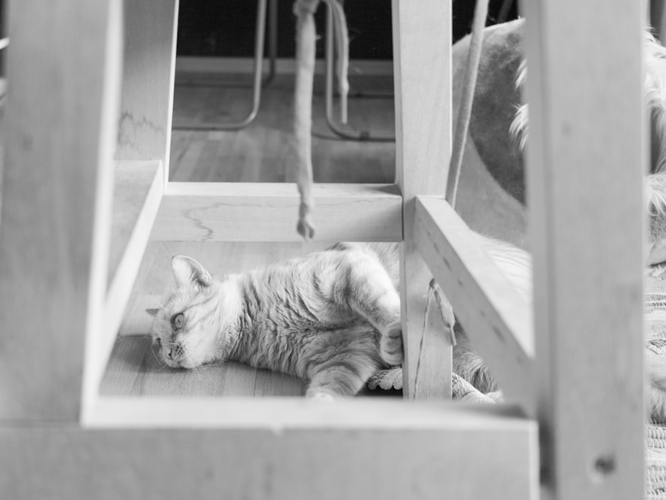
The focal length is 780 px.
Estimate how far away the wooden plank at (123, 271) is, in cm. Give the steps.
Edges: (122, 160), (99, 388)
Real size ≈ 18.9 cm
Apparent size = √((122 − 99)² + (388 − 160)²) = 229 px
Distance = focal length × real size / apparent size = 780 × 18.9 / 229 = 64.4 cm
